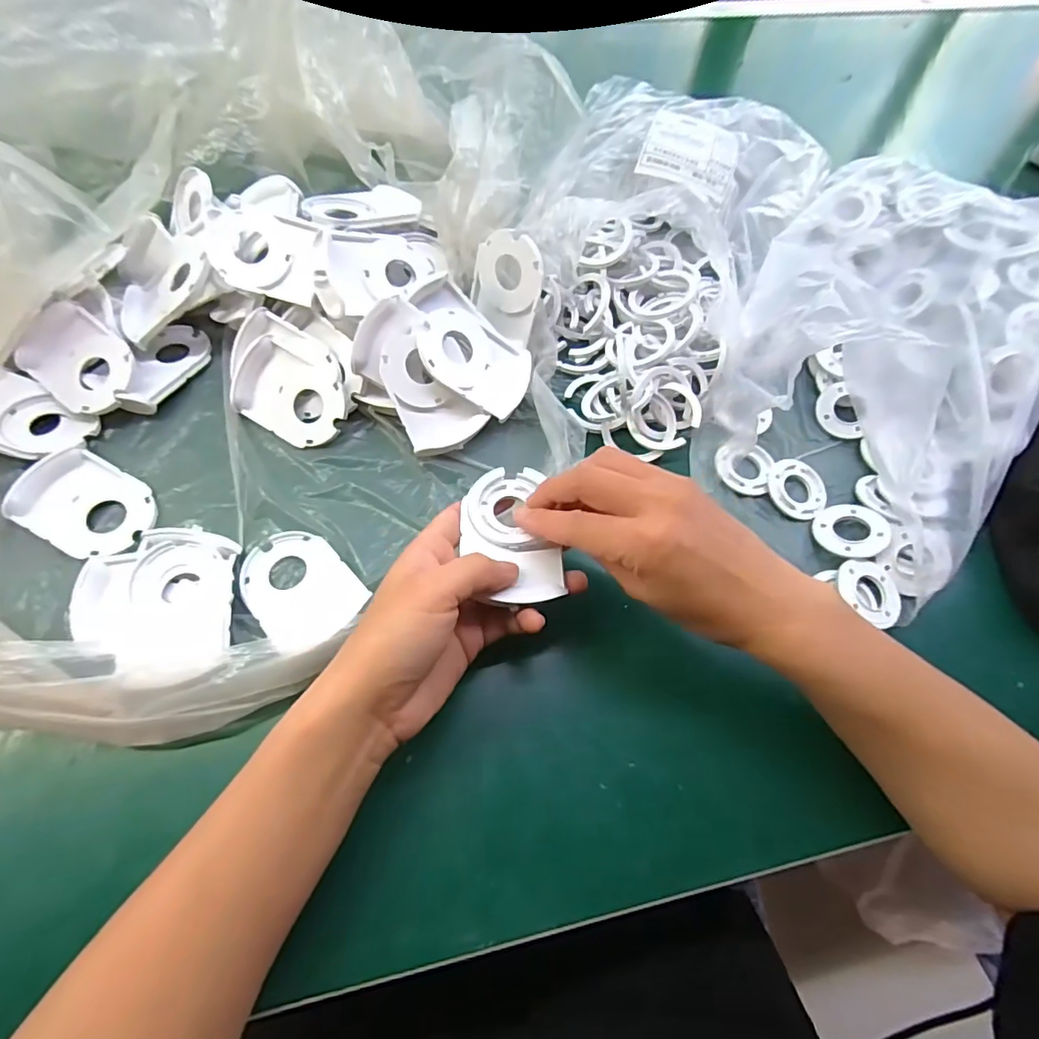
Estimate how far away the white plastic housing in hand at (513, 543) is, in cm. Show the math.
Edges: (502, 468), (502, 604)
Actual size: about 7.6 cm
Size in the image = 604 - 468 = 136 px
Focal length: about 540 px
Distance = focal length * actual size / size in the image = 540 * 7.6 / 136 = 30.2 cm
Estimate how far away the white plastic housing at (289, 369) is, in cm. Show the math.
Edges: (232, 348), (346, 415)
Actual size: about 9.3 cm
Size in the image = sqrt((346 - 232)^2 + (415 - 348)^2) = 132 px
Distance = focal length * actual size / size in the image = 540 * 9.3 / 132 = 38.0 cm
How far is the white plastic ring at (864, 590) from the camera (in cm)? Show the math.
Edges: (841, 564), (899, 617)
Actual size: about 5.1 cm
Size in the image = sqrt((899 - 841)^2 + (617 - 564)^2) = 79 px
Distance = focal length * actual size / size in the image = 540 * 5.1 / 79 = 34.9 cm
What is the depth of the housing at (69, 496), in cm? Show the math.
Edges: (19, 475), (134, 543)
Actual size: about 8.3 cm
Size in the image = sqrt((134 - 19)^2 + (543 - 475)^2) = 134 px
Distance = focal length * actual size / size in the image = 540 * 8.3 / 134 = 33.4 cm
